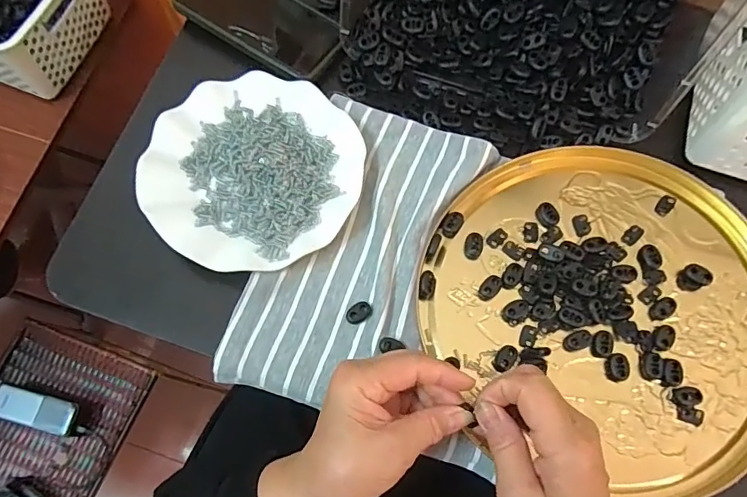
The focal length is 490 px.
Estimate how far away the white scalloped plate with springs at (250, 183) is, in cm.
42.2
